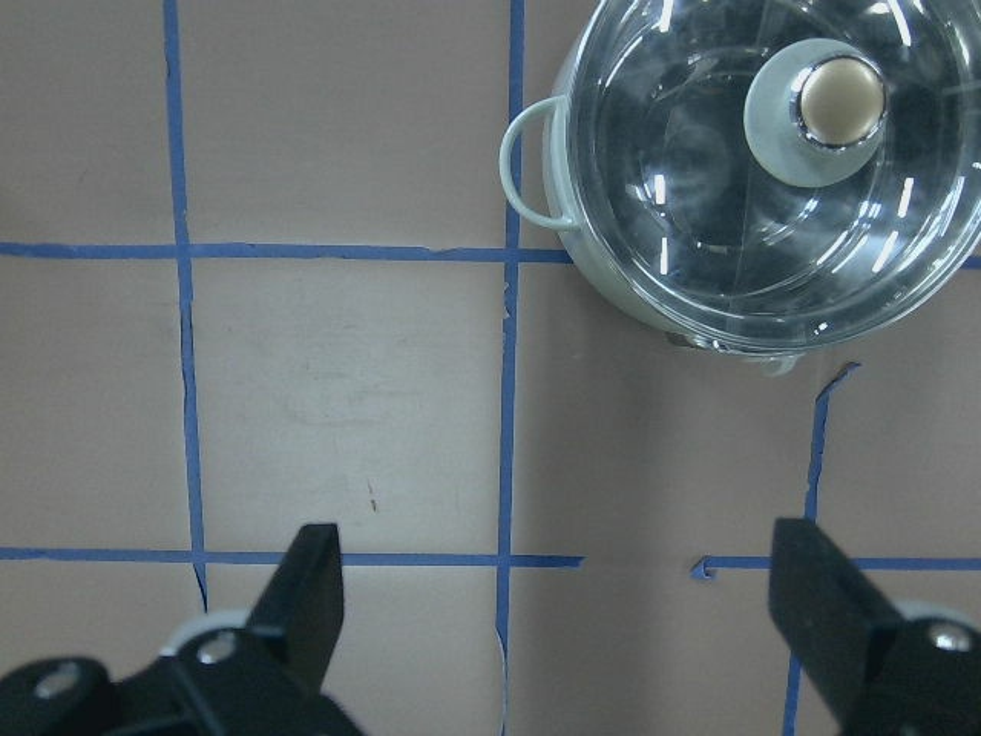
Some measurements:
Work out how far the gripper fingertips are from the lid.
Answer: 10.3 inches
